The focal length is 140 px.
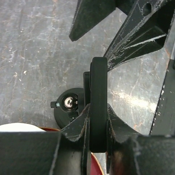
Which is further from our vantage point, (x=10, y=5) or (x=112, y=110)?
(x=10, y=5)

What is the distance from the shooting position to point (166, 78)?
0.363 metres

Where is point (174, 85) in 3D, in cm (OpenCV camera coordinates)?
(22.9, -0.5, 35.8)

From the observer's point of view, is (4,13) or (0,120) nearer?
(0,120)

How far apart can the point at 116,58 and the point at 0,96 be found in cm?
33.8

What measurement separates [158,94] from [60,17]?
0.342 metres

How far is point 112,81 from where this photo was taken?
0.369m

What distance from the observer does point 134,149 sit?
1.34 inches

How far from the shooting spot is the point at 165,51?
37.9 centimetres

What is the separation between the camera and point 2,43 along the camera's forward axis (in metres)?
0.402

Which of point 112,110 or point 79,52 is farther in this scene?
point 79,52

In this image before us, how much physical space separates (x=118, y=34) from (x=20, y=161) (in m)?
0.129

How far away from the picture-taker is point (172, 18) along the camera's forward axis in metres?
0.118

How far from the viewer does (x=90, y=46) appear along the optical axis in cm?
39.0

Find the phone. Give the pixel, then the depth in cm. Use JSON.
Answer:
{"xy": [98, 98], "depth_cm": 10.3}

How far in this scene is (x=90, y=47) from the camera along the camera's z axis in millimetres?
390

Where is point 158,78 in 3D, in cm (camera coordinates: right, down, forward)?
(19.0, -2.3, 36.6)

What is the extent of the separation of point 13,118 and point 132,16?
354 millimetres
